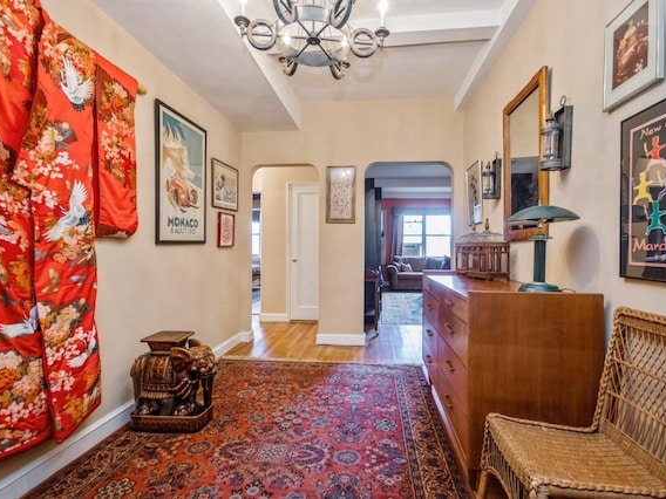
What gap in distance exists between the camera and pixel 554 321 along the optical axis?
4.59 feet

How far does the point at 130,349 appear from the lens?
2277mm

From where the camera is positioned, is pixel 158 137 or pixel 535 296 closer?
pixel 535 296

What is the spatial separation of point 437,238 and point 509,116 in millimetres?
7742

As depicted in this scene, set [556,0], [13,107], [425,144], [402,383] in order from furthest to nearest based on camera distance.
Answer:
1. [425,144]
2. [402,383]
3. [556,0]
4. [13,107]

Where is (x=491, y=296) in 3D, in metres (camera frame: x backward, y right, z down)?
(-1.44, 0.69, 0.20)

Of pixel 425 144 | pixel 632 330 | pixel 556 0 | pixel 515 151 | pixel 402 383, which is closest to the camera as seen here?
pixel 632 330

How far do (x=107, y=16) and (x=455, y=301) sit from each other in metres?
2.63

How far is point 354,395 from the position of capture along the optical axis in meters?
2.58

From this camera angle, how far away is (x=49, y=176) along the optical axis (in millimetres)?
1614

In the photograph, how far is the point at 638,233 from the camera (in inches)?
48.3

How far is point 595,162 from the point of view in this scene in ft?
4.91

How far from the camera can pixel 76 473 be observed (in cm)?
174

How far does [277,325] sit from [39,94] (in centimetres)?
394

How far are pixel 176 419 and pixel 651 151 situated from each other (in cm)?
267

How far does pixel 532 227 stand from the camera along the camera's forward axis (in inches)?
80.2

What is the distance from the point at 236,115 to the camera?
3643 mm

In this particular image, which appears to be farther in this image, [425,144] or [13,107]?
[425,144]

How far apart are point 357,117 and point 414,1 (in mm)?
1639

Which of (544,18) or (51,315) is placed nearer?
(51,315)

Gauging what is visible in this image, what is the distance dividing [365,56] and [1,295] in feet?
6.99

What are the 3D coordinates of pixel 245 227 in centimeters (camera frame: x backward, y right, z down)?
(-418, -106, -26)

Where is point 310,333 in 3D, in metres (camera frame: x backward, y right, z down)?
(-4.53, -0.30, 1.12)
